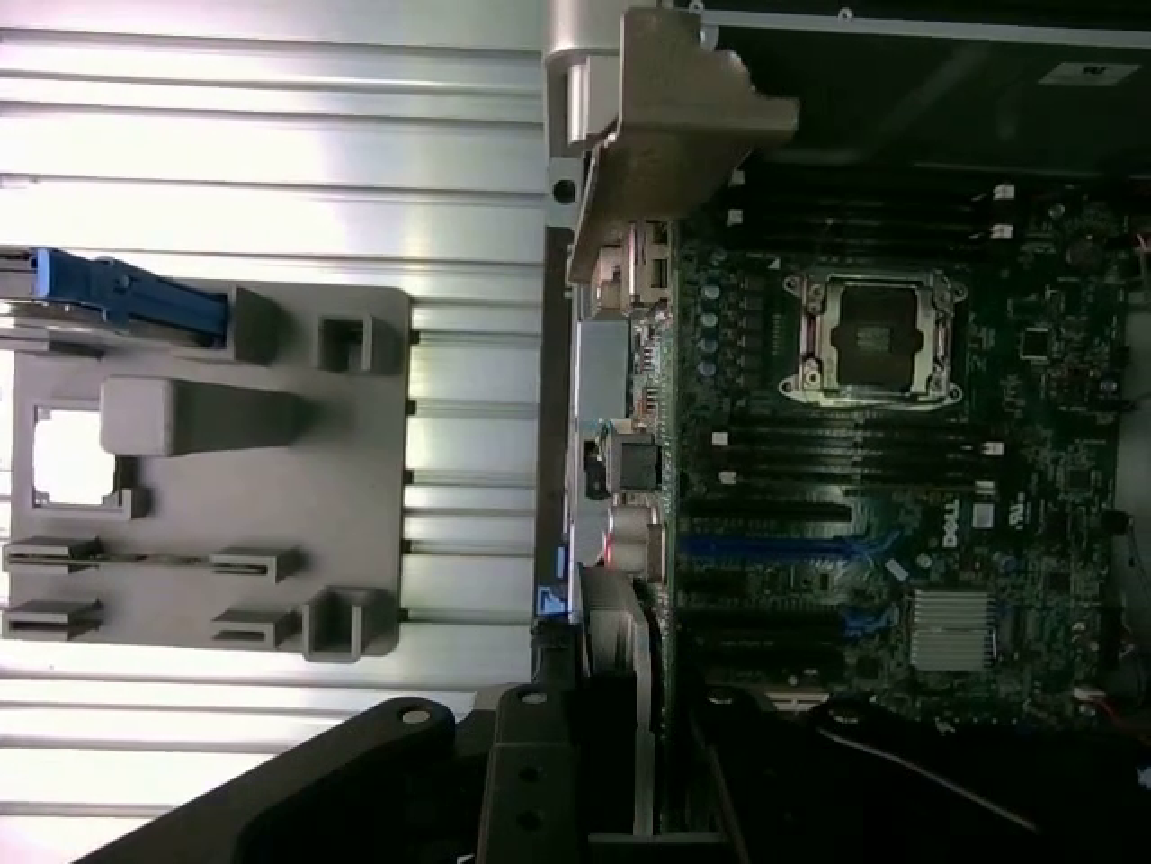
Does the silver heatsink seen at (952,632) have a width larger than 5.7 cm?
Nope.
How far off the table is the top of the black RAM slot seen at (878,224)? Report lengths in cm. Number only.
1.8
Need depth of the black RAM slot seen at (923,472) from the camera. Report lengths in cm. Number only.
38.4
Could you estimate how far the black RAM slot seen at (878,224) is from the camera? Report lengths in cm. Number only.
38.0
